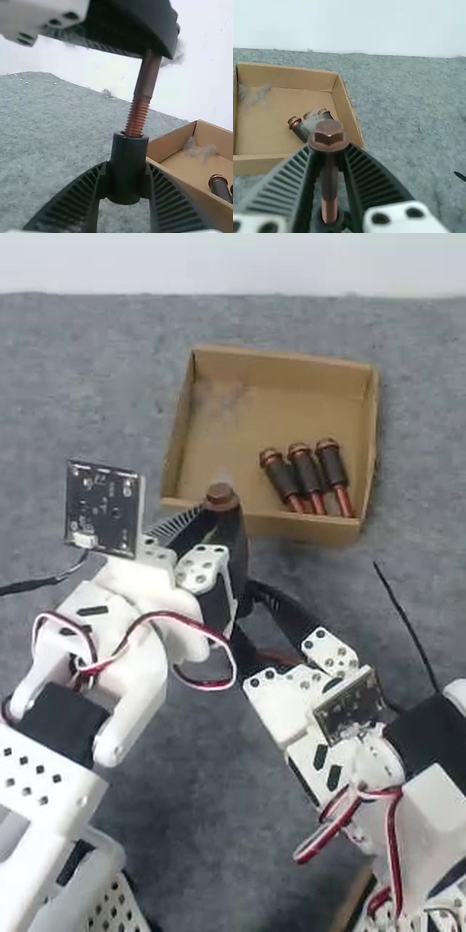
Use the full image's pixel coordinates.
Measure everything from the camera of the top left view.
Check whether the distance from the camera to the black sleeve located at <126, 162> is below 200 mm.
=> Yes
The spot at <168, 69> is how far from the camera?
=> I'd say 20.0 in.
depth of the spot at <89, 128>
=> I'd estimate 15.8 in.
